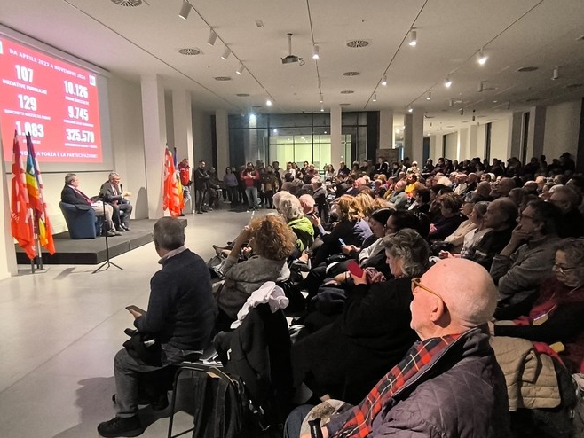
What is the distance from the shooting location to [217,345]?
2.33m

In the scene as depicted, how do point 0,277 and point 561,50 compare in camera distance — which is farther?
point 561,50

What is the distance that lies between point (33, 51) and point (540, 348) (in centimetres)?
795

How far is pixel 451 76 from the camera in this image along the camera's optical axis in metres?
9.96

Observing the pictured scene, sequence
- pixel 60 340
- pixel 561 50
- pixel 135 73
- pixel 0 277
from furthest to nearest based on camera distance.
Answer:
pixel 135 73
pixel 561 50
pixel 0 277
pixel 60 340

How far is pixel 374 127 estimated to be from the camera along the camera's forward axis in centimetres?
1692

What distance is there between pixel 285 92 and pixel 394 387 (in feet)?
38.6

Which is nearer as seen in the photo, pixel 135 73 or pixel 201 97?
pixel 135 73

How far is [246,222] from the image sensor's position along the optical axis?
994cm

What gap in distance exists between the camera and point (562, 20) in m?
6.03

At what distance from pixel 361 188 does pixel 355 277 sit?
15.4 ft

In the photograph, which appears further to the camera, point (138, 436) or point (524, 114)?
point (524, 114)

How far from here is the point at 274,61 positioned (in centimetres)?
825

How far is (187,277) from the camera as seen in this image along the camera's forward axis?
7.37ft

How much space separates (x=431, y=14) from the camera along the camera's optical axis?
570 cm

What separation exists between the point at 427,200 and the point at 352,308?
431 centimetres

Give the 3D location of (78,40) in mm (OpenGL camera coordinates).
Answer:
(-3537, 2966, -6825)

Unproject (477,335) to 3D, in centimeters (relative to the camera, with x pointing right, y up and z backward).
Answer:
(44, -28, -96)

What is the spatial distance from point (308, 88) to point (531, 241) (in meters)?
9.53

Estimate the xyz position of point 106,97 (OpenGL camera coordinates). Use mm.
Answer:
(-4092, 2681, -9097)

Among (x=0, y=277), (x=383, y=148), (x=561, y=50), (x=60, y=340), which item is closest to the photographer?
(x=60, y=340)

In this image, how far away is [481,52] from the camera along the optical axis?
7.56m

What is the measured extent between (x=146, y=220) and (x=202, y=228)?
1.78 m
